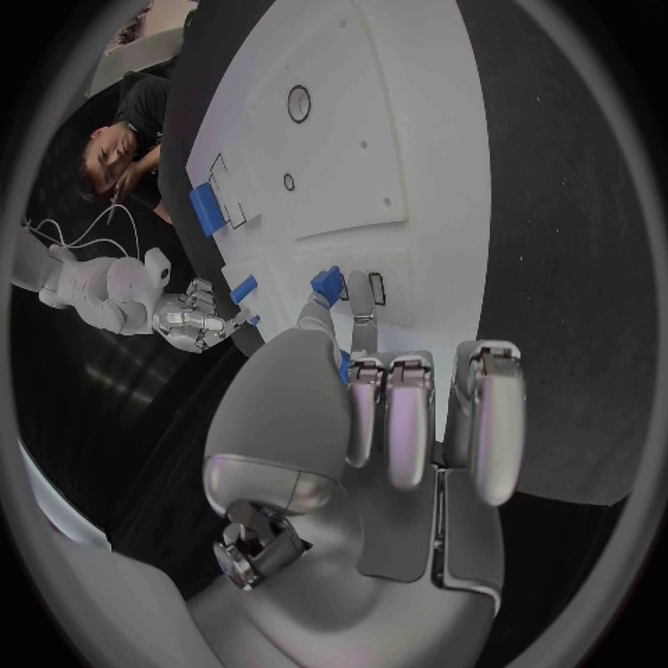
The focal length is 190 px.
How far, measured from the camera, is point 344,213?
120 millimetres

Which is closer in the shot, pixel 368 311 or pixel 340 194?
pixel 340 194

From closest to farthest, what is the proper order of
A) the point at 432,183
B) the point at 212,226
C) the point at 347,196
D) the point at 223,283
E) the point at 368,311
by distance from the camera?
1. the point at 432,183
2. the point at 347,196
3. the point at 368,311
4. the point at 212,226
5. the point at 223,283

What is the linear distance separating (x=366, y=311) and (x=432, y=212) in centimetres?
7.2

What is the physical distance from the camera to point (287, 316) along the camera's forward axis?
0.262 metres

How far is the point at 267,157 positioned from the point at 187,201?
1.106 ft

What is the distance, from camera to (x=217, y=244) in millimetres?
284

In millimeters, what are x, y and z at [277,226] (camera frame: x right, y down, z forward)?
(-60, -89, 176)

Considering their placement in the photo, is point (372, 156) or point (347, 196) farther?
point (347, 196)

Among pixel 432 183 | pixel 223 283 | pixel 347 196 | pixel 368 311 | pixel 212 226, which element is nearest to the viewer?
pixel 432 183

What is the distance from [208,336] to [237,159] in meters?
0.247

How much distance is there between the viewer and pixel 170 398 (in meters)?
0.900

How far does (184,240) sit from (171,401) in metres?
0.953

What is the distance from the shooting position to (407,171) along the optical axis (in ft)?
0.294

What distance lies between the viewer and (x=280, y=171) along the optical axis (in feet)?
0.423

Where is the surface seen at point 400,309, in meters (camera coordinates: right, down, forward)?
(0.049, -0.015, 0.140)

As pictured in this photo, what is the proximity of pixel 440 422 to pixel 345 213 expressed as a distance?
208mm

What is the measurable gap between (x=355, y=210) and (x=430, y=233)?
0.050 m

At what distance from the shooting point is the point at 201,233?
12.80 inches

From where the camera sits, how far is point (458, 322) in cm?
12.2

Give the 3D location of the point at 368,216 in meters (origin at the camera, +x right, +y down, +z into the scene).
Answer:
(0.020, -0.061, 0.112)

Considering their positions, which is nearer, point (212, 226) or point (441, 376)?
point (441, 376)

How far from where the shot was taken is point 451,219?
9.0 cm
